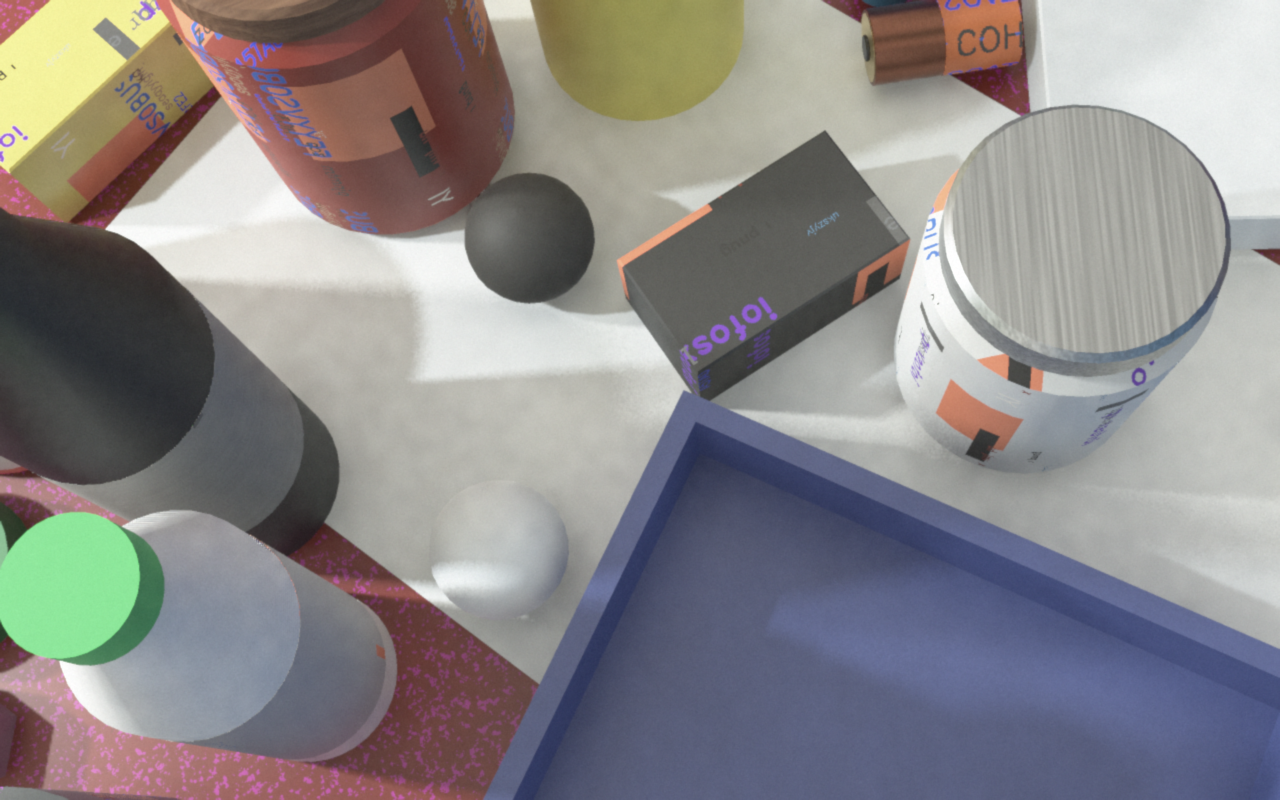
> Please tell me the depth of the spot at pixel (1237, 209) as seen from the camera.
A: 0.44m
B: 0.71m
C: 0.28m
A: 0.44m
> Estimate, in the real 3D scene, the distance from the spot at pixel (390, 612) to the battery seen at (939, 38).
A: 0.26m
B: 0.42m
A: 0.26m
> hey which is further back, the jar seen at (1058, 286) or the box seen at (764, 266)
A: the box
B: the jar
A: the box
